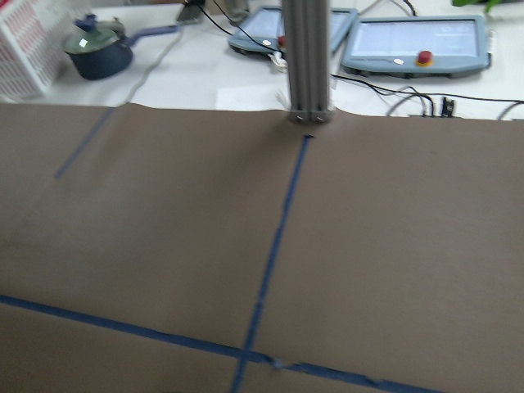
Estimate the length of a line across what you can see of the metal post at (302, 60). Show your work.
True size: about 5.8 cm
Opposite edges: (287, 61), (328, 60)
Size in pixels = sqrt((328 - 287)^2 + (61 - 60)^2) = 41 px
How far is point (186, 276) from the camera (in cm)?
47.3
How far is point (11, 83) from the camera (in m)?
0.975
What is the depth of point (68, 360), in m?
0.427
